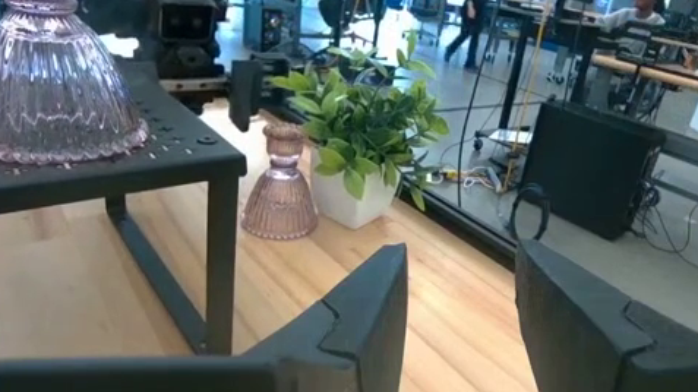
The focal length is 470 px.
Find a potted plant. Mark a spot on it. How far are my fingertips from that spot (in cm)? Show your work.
Where the fingertips would meet: pixel (467, 260), depth ≈ 10.9 cm
Potted plant: pixel (375, 119), depth ≈ 41.3 cm
Forward = object depth − fingertip depth = 41.3 − 10.9 = 30.4 cm
Right of the fingertips ≈ -5.1 cm
Down from the fingertips ≈ -7.1 cm
Straight-line distance = √(forward² + right² + down²) = √(30.4² + (-5.1)² + (-7.1)²) = 31.6 cm
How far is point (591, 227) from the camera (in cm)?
237.2
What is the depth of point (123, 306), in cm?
31.3
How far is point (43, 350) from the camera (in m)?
0.270
